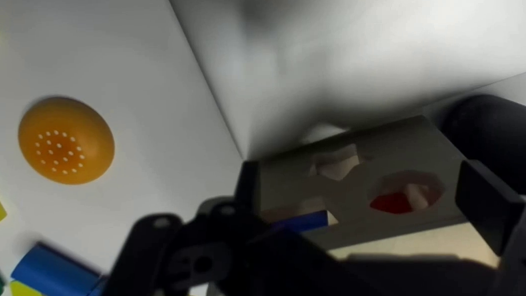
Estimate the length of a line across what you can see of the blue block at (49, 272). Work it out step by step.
Real size ≈ 6.0 cm
Edges: (22, 258), (89, 293)
Size in pixels = √((89 - 22)² + (293 - 258)²) = 76 px
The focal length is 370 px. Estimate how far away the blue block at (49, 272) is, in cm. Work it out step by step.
Depth = focal length × real size / size in pixels = 370 × 6.0 / 76 = 29.2 cm
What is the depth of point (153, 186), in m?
0.292
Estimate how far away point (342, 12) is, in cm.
22.6
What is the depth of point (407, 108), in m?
0.250
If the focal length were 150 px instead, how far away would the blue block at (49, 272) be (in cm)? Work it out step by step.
Depth = focal length × real size / size in pixels = 150 × 6.0 / 76 = 11.8 cm
